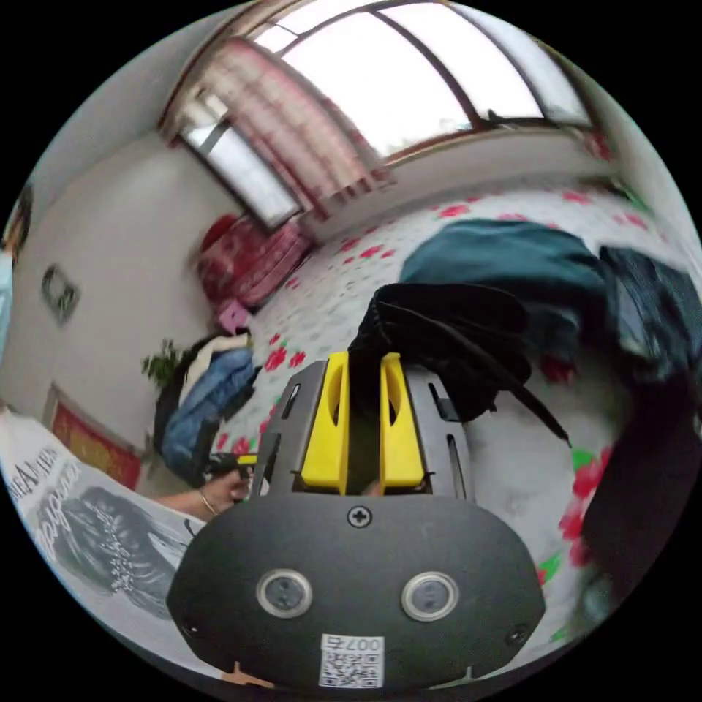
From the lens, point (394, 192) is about 44.3 inches away.
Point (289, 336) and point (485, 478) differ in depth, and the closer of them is point (485, 478).
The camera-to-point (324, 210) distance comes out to 53.1 inches.
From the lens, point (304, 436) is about 2.8 inches away.
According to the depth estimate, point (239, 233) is 47.3 inches from the camera.
